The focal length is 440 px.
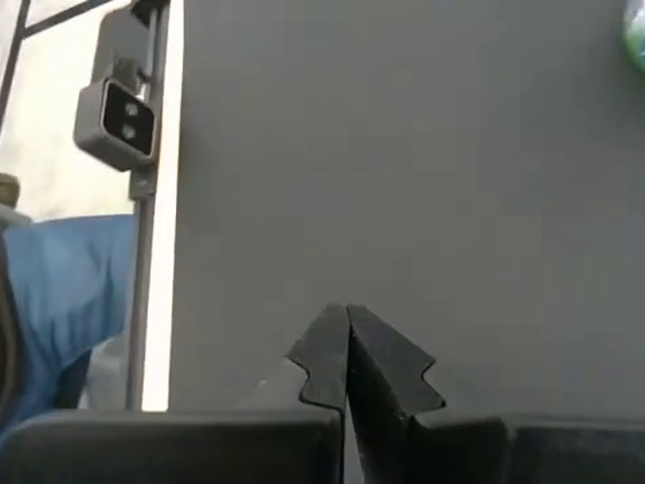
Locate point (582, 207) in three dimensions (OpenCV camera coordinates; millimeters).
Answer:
(119, -16, 203)

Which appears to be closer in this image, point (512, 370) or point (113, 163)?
point (512, 370)

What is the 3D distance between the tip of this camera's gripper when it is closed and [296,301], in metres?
0.131

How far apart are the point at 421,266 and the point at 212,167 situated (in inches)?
5.98

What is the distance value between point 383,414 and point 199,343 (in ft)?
0.658

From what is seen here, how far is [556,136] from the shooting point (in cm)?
21.7

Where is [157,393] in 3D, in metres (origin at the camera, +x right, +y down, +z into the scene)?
(-0.097, 0.089, 0.251)

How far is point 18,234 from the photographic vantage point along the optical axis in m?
0.615

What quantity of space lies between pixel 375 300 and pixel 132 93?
0.214 meters

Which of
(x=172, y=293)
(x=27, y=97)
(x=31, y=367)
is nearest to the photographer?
(x=172, y=293)

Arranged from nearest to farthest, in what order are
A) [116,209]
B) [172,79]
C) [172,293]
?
[172,293]
[172,79]
[116,209]

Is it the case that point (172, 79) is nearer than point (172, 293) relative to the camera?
No

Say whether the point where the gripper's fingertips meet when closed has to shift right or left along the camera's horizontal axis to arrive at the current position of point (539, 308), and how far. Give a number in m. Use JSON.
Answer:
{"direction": "right", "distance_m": 0.090}

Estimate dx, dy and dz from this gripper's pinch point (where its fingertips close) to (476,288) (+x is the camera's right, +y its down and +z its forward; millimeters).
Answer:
(66, 3, 99)

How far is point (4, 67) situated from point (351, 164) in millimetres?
2458

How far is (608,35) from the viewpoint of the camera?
222 millimetres

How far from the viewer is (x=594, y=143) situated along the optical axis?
0.688 feet

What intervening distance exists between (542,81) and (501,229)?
0.083 metres

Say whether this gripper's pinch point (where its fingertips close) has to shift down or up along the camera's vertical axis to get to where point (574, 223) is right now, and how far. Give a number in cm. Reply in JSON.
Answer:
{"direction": "up", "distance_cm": 2.7}

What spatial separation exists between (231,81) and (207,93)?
0.020 metres

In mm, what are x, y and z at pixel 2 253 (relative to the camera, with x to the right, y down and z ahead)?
(-444, 16, 582)

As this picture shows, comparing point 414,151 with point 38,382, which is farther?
point 38,382

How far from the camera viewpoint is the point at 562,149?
0.214m

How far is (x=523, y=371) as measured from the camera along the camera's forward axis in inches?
7.54

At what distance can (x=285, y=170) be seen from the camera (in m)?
0.266

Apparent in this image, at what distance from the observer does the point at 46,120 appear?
1.794 m

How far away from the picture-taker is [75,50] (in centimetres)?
185.5
